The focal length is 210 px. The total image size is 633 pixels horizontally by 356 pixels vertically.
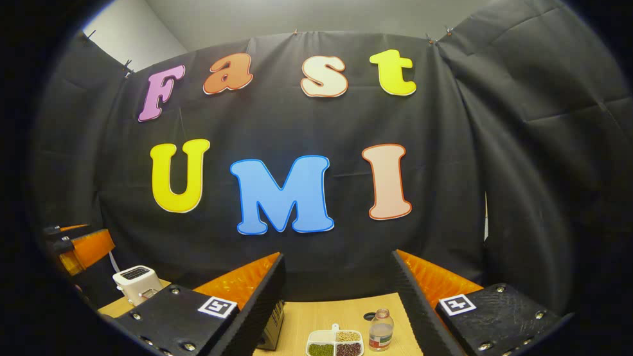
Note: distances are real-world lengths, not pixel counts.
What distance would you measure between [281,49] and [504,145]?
1.034m

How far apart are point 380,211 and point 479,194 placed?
427 mm

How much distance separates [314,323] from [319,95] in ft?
3.064

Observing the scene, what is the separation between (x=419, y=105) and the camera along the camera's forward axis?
0.727m

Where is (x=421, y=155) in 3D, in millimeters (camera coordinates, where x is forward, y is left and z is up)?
(712, -404, 97)

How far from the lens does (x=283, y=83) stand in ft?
2.404

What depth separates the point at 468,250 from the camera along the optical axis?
62.4 centimetres

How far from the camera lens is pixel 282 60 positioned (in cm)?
74.6

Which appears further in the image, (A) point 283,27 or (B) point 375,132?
(A) point 283,27

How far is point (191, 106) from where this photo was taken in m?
0.685

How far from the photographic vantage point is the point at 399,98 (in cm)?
73.8

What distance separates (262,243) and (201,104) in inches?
25.95

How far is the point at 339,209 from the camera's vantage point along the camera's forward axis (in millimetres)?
705

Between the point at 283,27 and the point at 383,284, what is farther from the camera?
the point at 283,27

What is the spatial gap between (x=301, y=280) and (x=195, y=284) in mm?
480

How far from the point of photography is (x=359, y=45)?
77.0cm

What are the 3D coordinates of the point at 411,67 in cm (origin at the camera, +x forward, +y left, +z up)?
(75.1, -43.3, 58.2)

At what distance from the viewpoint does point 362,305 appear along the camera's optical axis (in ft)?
1.981

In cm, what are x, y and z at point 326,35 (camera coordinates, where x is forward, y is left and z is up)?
(77.7, -3.1, 79.4)

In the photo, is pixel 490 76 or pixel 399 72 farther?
pixel 399 72

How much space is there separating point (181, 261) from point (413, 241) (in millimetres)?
955
